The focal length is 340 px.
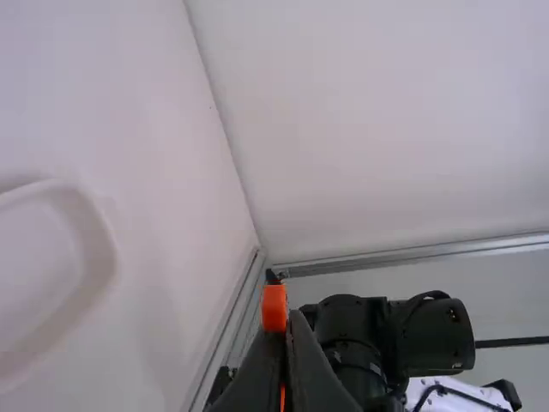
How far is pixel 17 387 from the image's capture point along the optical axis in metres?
0.304

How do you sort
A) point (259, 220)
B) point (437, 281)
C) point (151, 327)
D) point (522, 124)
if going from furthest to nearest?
point (259, 220) → point (437, 281) → point (522, 124) → point (151, 327)

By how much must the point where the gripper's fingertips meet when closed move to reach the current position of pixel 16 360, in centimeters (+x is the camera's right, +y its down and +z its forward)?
(-24.0, 10.3, 20.5)

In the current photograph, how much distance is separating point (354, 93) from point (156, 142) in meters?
0.475

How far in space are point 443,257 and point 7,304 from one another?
0.905 meters

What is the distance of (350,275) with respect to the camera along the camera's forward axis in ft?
3.117

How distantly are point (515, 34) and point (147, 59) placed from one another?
741 mm

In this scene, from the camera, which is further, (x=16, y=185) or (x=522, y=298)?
(x=522, y=298)

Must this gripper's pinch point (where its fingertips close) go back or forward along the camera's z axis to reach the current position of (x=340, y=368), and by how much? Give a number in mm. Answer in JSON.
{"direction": "forward", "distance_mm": 148}

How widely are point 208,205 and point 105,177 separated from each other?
29.1 centimetres

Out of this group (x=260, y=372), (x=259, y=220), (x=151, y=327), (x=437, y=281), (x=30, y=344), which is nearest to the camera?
(x=260, y=372)

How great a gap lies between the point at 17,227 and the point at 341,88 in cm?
69.1

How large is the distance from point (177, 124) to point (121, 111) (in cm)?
16.0

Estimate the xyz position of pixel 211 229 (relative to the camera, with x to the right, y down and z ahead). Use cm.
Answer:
(-15.2, 4.4, 72.2)

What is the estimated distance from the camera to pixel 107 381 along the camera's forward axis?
15.64 inches

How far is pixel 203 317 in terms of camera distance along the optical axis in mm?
631

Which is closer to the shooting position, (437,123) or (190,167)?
(190,167)

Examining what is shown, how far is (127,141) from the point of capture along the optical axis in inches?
19.75

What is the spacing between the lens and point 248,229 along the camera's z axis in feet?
3.107

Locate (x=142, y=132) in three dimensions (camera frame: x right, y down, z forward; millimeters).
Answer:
(-227, -125, 543)

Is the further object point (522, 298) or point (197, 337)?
point (522, 298)

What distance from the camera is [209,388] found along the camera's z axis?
1.864ft

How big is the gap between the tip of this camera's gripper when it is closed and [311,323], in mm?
208

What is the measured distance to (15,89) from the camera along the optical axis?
1.134 feet

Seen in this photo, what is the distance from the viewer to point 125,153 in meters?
0.495

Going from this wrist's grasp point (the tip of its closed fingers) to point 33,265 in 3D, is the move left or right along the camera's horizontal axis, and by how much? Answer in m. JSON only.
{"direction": "left", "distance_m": 0.249}

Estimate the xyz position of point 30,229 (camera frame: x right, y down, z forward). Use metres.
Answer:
(-0.253, 0.020, 0.333)
